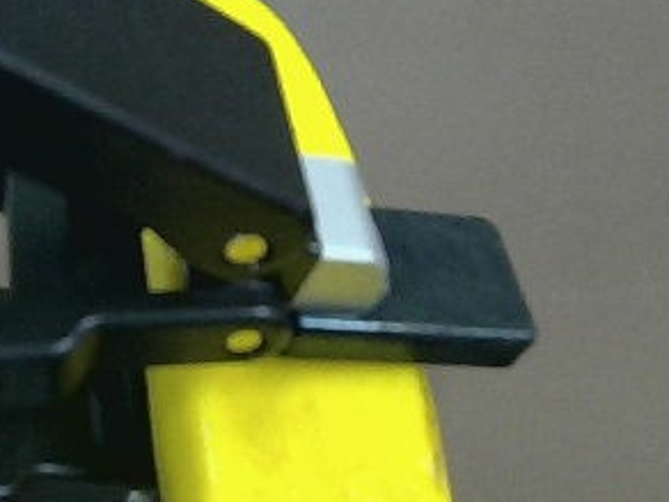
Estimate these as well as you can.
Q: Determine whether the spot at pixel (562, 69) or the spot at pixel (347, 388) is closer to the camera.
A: The spot at pixel (347, 388)
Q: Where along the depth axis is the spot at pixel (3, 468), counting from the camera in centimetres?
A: 12.0 cm
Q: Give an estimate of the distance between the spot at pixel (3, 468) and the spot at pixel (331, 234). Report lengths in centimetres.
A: 4.6 cm
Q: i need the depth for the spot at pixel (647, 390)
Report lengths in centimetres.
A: 32.7 cm
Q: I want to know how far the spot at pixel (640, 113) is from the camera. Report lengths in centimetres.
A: 33.8 cm
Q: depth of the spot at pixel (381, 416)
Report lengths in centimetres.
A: 13.0 cm
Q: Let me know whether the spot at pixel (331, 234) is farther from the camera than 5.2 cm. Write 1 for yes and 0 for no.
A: 1
